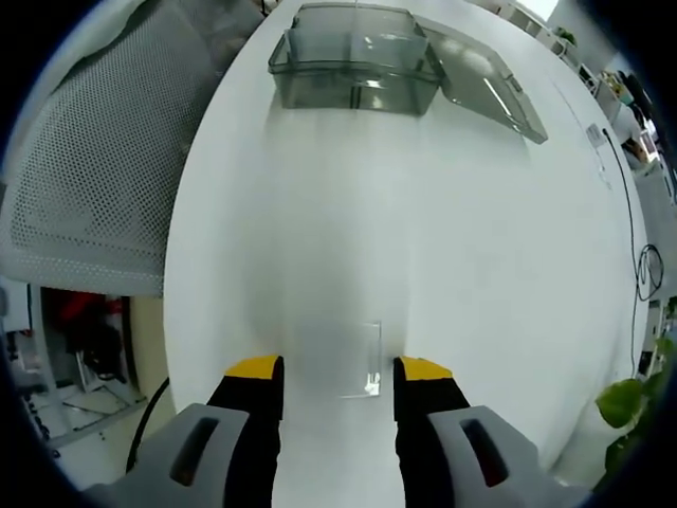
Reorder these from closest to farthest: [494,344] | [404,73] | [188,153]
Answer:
[404,73] < [494,344] < [188,153]

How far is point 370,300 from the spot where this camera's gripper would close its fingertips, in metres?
0.040

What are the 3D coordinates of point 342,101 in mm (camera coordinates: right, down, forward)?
(2, -114, 133)

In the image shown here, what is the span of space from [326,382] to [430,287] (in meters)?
0.085

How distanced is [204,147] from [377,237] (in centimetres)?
15.3

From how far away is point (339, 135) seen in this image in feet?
0.462

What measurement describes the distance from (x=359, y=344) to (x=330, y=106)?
0.544 ft

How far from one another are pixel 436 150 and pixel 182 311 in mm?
215

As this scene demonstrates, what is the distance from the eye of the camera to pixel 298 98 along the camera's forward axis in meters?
0.131

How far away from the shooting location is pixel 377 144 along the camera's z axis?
0.459 ft

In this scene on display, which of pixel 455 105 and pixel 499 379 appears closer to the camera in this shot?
pixel 499 379

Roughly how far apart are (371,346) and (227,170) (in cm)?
15.2

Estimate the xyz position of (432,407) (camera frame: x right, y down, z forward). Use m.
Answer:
(0.033, 0.053, 0.061)

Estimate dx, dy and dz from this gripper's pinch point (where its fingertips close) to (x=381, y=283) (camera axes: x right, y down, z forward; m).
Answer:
(0.020, -0.048, 0.002)

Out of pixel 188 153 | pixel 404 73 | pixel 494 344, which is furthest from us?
pixel 188 153

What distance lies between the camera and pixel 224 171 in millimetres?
138

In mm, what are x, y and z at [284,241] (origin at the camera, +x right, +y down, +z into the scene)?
(-33, -10, 131)

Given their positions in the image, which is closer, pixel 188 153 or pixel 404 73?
pixel 404 73

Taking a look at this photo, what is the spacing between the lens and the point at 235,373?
82 mm

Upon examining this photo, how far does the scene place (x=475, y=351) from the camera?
0.395 ft

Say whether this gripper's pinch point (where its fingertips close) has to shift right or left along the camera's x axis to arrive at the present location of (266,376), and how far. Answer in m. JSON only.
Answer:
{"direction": "left", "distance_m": 0.036}

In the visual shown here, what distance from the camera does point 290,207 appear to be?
0.133 m

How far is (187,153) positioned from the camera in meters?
0.148

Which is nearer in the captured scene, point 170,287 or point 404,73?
point 404,73

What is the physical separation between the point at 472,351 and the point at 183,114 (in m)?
0.311

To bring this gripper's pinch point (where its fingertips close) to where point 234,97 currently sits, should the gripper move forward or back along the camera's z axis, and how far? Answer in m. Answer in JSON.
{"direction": "forward", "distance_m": 0.023}

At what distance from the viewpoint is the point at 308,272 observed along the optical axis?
0.128 meters
